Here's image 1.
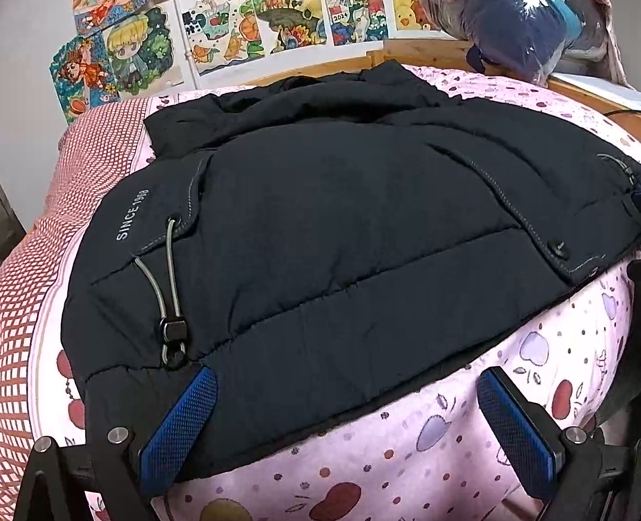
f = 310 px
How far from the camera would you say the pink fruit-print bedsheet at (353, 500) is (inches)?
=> 3.6
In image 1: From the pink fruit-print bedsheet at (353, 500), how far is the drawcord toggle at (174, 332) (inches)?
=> 3.7
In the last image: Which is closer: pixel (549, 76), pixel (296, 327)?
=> pixel (296, 327)
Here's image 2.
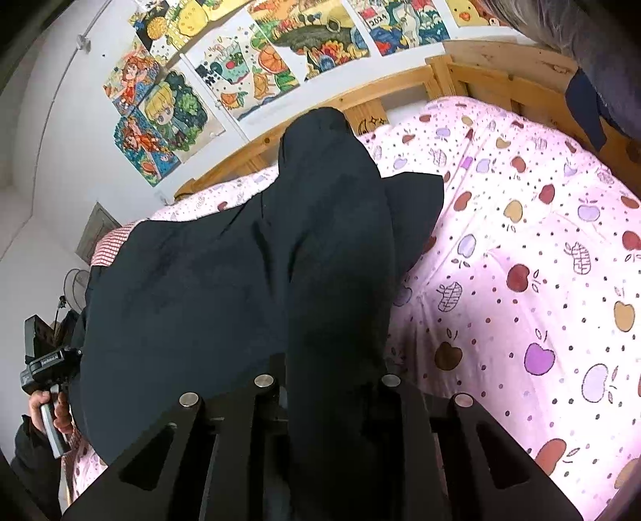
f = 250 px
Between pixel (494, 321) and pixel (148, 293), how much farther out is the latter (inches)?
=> 2.5
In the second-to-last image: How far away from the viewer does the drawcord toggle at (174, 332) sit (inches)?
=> 4.5
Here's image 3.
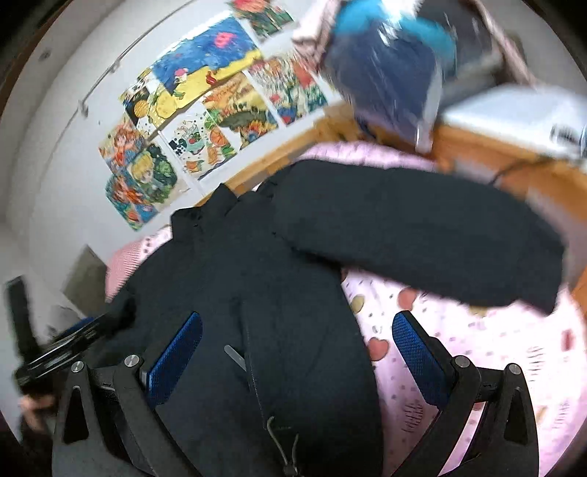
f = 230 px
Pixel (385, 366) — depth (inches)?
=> 4.5
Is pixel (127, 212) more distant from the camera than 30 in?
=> Yep.
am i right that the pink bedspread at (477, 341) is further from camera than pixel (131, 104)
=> Nope.
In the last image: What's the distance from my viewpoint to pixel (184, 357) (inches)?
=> 3.2
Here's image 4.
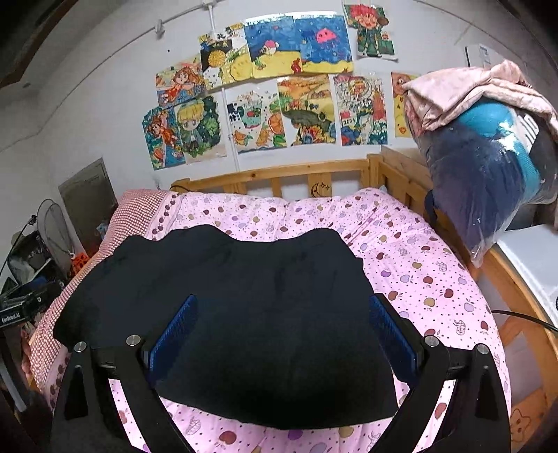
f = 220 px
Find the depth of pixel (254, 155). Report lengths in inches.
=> 42.0
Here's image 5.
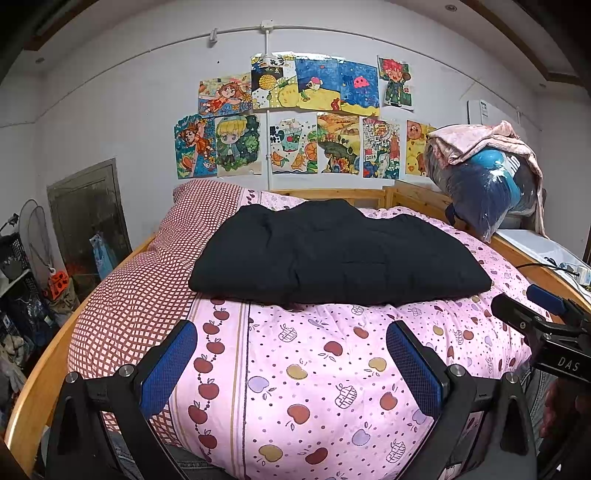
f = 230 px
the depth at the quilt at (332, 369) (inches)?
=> 7.7
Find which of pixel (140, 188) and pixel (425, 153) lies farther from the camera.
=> pixel (140, 188)
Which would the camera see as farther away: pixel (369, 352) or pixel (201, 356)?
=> pixel (369, 352)
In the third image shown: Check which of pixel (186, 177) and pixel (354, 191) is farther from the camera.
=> pixel (186, 177)
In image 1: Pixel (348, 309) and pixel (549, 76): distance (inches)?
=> 30.0
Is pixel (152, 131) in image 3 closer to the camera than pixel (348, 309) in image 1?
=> Nope.
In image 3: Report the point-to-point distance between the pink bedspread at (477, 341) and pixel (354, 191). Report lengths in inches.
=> 6.2
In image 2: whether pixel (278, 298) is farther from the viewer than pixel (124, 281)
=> Nope.
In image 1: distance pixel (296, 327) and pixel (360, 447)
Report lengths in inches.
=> 2.0
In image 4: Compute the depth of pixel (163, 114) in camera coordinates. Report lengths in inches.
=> 37.1
